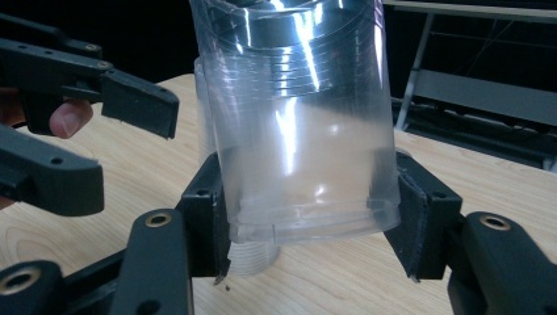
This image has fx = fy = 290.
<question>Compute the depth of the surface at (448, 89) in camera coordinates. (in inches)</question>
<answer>59.4 inches</answer>
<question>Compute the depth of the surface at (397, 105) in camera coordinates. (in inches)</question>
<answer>78.2 inches</answer>
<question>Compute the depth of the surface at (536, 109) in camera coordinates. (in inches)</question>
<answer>52.1 inches</answer>
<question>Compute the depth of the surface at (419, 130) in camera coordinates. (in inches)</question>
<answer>69.2 inches</answer>
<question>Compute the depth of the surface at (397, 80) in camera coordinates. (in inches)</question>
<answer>78.8 inches</answer>
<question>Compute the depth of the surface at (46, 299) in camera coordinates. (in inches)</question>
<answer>2.0 inches</answer>
